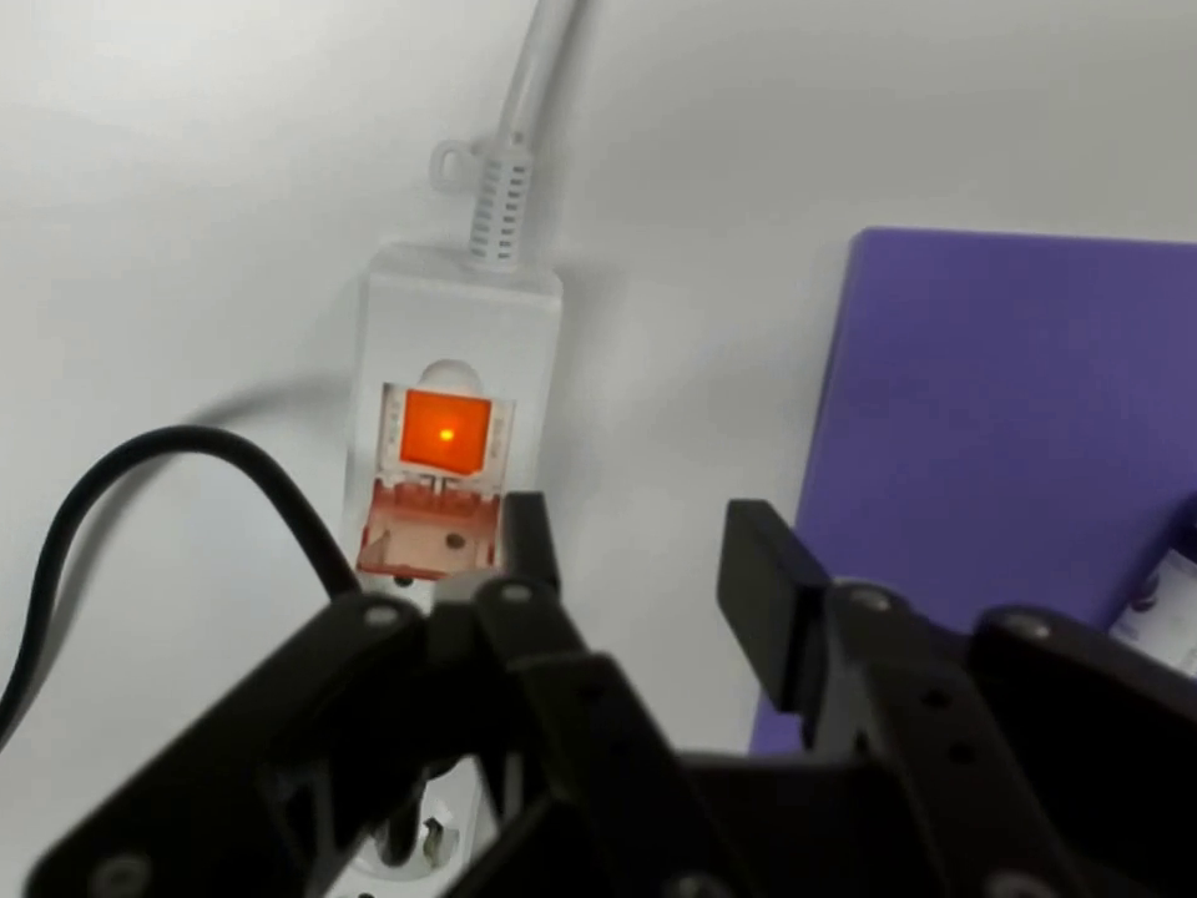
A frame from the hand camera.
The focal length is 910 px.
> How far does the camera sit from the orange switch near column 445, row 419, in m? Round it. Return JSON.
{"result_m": 0.24}
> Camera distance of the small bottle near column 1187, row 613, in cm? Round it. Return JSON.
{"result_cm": 26}
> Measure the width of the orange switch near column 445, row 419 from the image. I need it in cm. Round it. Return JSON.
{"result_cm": 2}
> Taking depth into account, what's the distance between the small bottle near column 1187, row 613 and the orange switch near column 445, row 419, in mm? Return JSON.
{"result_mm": 220}
